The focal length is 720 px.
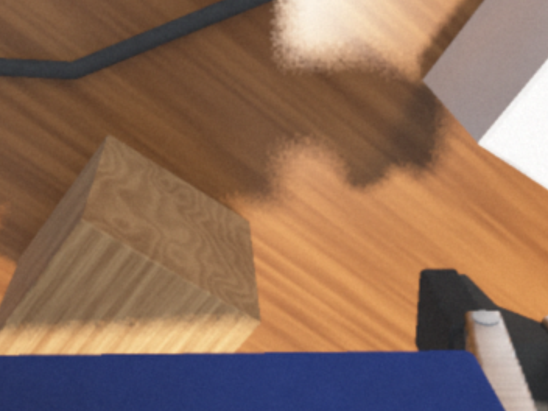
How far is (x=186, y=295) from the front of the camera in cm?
16.3

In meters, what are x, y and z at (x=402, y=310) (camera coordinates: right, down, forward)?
(0.040, 0.033, 0.231)

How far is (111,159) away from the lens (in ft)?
0.601

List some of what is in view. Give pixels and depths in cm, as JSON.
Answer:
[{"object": "block", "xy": [131, 268], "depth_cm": 15.9}]

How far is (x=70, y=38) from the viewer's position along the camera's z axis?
0.594 feet

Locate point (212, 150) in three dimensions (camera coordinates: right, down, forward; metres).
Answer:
(-0.017, -0.015, 0.200)

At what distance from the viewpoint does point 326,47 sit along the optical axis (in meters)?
0.188

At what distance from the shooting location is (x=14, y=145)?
19.4 cm

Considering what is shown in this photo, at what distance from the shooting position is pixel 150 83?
18.9 centimetres

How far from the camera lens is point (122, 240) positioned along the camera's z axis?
157mm

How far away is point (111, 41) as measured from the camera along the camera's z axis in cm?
18.2
